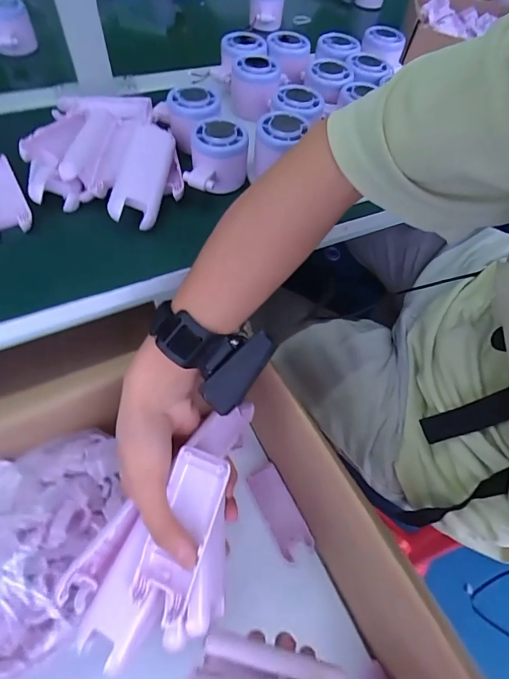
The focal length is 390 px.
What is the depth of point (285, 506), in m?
0.488
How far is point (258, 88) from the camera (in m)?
0.442
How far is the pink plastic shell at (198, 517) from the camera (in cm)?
29.0
